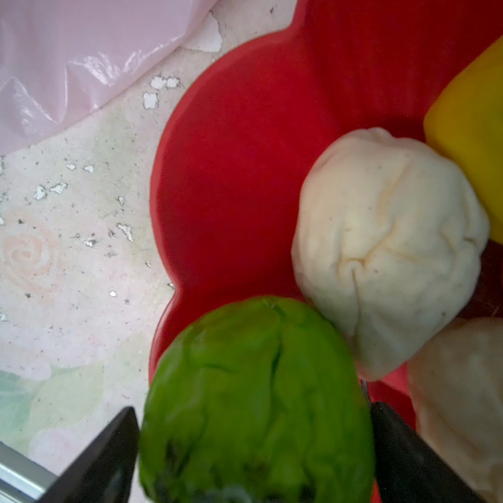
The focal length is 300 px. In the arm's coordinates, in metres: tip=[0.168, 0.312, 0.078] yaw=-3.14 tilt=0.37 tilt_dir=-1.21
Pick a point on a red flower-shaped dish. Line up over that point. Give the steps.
Red flower-shaped dish: pixel (231, 154)
Where the gripper would land: (246, 418)
Offset right in the image ≈ -0.009 m
Offset up in the image ≈ 0.080 m
Image right, in the arm's axes = (cos(yaw), sin(yaw)) = (cos(-3.14), sin(-3.14)) = (-1.000, -0.002)
Image up, in the arm's axes = (-sin(yaw), cos(yaw)) = (0.002, -1.000)
Move = offset right × image right + offset up × image up = -0.009 × (-1.000, -0.002) + 0.080 × (0.002, -1.000) = (0.009, -0.080) m
Goal = tip + move = (0.168, 0.312) + (0.009, -0.080) = (0.177, 0.232) m
Distance to move = √(0.009² + (-0.080)²) = 0.081 m
Lined up before the move (within 0.02 m)? 0.081 ≥ 0.02, so no
